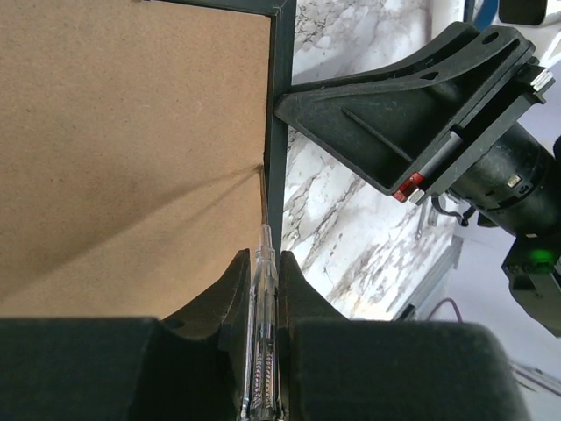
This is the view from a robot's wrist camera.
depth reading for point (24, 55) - 10.8 cm
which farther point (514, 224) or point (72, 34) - Point (514, 224)
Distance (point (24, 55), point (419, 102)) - 17.3 cm
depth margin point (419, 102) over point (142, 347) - 15.1 cm
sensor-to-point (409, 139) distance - 19.1 cm
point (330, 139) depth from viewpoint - 19.5 cm
